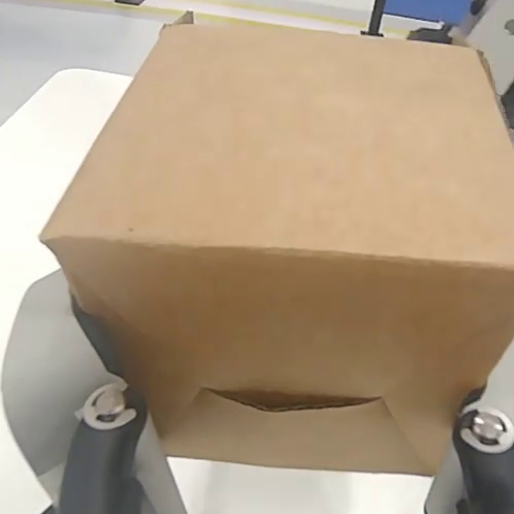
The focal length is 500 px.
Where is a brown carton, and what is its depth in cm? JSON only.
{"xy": [300, 231], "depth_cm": 7.7}
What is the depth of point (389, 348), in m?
0.089
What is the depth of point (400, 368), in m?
0.093
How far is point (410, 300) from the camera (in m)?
0.080
